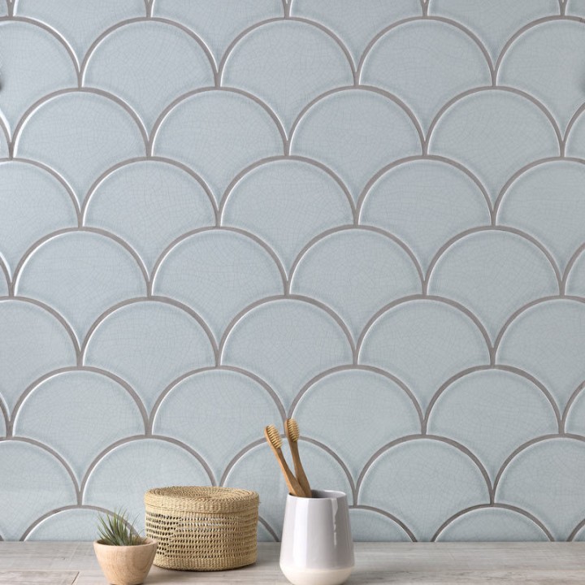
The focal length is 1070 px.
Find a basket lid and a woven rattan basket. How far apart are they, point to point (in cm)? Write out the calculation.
Basket lid: at (201, 499), depth: about 133.5 cm
Woven rattan basket: at (202, 526), depth: about 132.7 cm
Gap across the image: about 3.3 cm
Depth gap = 133.5 - 132.7 = 0.8 cm
Total distance = sqrt(gap across the image^2 + depth gap^2) = sqrt(3.3^2 + 0.8^2) = 3.4 cm
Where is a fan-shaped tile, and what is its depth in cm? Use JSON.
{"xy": [493, 275], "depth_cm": 145.2}
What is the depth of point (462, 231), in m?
1.45
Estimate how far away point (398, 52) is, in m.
1.45
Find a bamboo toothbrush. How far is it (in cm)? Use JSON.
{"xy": [296, 455], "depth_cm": 135.1}
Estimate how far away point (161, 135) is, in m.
1.44
